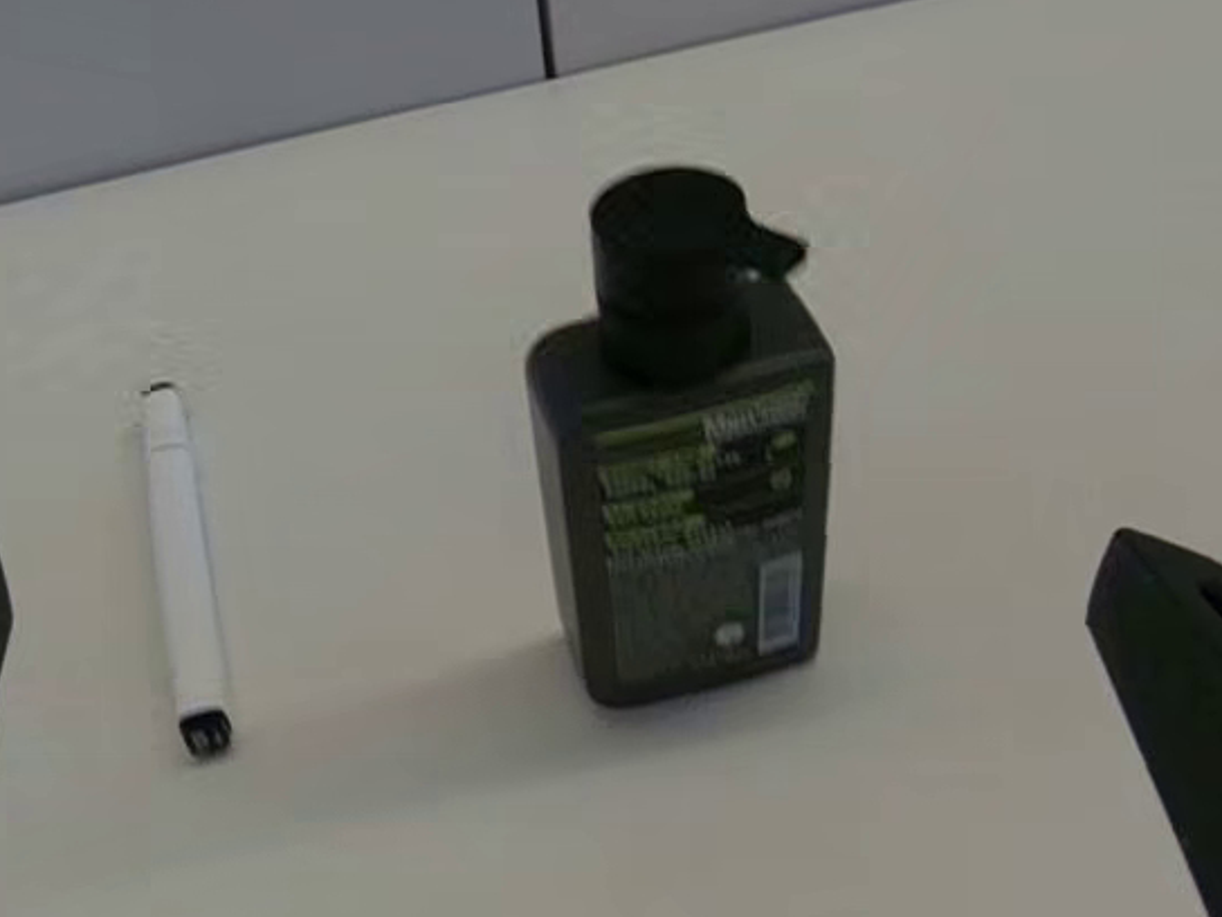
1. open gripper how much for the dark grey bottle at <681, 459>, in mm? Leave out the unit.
66
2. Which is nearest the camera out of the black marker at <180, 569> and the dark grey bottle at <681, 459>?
dark grey bottle
